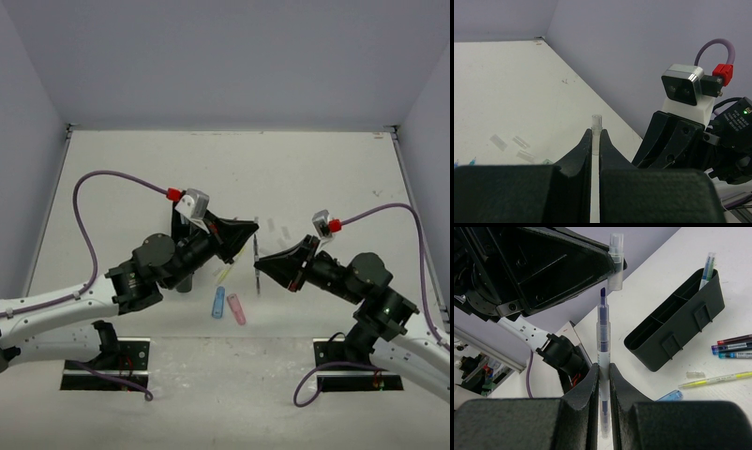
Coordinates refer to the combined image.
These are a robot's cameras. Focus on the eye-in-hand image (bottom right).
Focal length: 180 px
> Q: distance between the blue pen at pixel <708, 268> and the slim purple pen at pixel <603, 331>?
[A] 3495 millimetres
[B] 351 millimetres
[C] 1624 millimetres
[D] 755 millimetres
[B]
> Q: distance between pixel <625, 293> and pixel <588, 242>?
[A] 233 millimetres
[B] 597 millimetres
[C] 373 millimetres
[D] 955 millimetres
[B]
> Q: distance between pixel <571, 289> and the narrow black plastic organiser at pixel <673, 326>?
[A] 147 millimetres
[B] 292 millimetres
[B]
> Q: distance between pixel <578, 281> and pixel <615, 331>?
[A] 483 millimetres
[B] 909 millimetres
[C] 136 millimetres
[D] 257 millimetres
[A]
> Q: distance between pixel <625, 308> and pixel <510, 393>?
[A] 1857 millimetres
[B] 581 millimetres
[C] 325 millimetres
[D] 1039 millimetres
[B]
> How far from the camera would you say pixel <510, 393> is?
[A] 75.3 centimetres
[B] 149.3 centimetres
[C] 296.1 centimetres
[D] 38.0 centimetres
[A]
